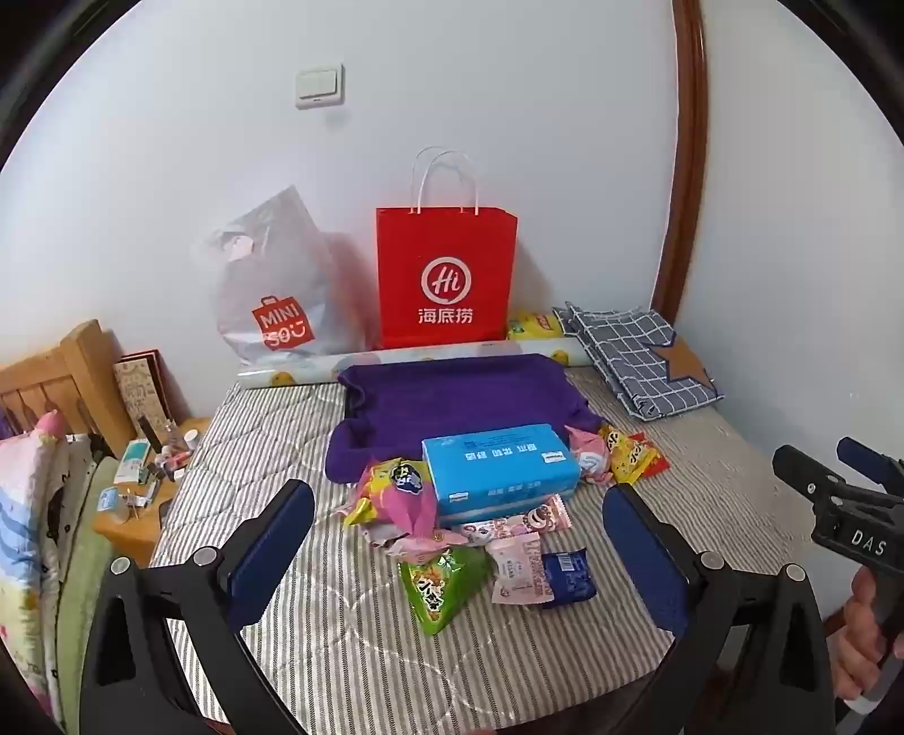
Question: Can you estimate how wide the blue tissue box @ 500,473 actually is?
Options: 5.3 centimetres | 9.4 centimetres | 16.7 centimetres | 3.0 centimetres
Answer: 9.4 centimetres

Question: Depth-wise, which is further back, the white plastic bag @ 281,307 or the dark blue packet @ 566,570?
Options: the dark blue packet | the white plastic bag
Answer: the white plastic bag

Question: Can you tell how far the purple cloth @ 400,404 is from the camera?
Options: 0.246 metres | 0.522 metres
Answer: 0.522 metres

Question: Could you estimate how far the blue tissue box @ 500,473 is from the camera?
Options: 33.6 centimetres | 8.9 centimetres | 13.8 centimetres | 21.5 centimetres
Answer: 33.6 centimetres

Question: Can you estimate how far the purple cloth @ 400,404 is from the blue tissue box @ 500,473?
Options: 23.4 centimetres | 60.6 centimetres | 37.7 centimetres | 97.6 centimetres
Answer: 23.4 centimetres

